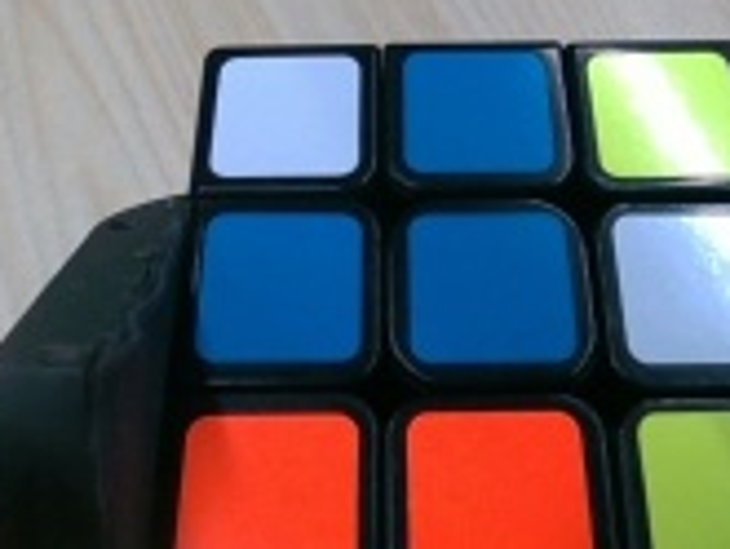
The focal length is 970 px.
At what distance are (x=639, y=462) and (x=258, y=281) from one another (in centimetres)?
3.2

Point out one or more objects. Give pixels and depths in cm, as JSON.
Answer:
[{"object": "scrambled puzzle cube", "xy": [506, 334], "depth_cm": 7.4}]

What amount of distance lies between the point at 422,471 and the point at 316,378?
0.011m

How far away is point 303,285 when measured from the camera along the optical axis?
0.077m

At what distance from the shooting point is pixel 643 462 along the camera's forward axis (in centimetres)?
7.1

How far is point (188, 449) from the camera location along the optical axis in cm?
7.4

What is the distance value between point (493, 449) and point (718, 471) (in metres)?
0.016

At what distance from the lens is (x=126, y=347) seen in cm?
6.8

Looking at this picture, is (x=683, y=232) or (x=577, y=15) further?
(x=577, y=15)

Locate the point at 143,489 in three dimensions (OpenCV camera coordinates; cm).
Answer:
(-1.6, 1.6, 7.2)

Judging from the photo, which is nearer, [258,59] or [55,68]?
[258,59]

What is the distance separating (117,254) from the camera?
3.10 inches

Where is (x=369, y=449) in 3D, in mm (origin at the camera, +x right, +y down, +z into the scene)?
(0, 13, 73)

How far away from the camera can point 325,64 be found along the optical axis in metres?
0.086

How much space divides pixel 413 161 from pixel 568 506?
0.030m

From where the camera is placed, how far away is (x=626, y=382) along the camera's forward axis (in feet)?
0.239

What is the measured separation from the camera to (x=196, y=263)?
0.079 m
